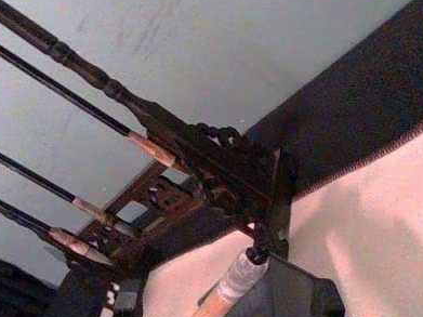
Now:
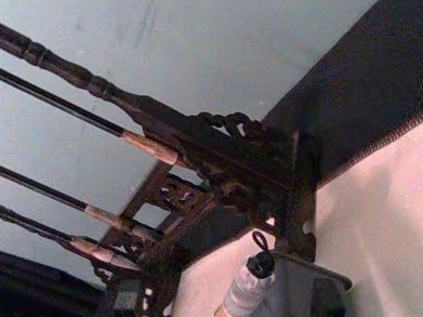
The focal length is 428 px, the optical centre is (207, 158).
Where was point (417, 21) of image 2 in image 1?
[390, 67]
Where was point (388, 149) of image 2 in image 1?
[359, 173]
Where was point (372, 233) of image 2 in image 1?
[341, 241]
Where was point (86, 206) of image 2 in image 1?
[74, 198]
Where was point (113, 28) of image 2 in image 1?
[113, 35]
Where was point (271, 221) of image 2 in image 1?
[251, 225]
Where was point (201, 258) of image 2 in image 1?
[173, 258]
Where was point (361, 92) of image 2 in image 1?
[338, 122]
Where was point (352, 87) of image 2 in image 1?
[329, 116]
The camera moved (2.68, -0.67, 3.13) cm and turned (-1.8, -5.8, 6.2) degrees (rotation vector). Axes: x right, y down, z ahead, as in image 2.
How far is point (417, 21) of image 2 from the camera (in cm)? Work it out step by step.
Match in image 1: (390, 67)
Lens distortion: small
With the camera's turn undone = (390, 67) rotated by (1.8, 5.8, -6.2) degrees = (433, 25)
Shift in x = 433 - 417 = 16 px
Pixels from centre = 433 - 207 = 226 px
Depth = (focal length · move right - pixels from centre · move ahead) / shift = (428 · 2.68 - 226 · 3.13) / 16 = (1147.04 - 707.38) / 16 = 439.66 / 16 = 27.5 cm
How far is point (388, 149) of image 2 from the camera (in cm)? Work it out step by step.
Match in image 1: (359, 173)
Lens distortion: small
With the camera's turn undone = (359, 173) rotated by (1.8, 5.8, -6.2) degrees = (410, 140)
Shift in x = 410 - 388 = 22 px
Pixels from centre = 410 - 207 = 203 px
Depth = (focal length · move right - pixels from centre · move ahead) / shift = (428 · 2.68 - 203 · 3.13) / 22 = (1147.04 - 635.39) / 22 = 511.65 / 22 = 23.3 cm
